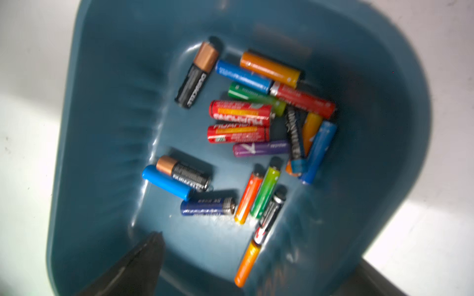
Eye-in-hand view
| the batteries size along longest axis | 5.0cm |
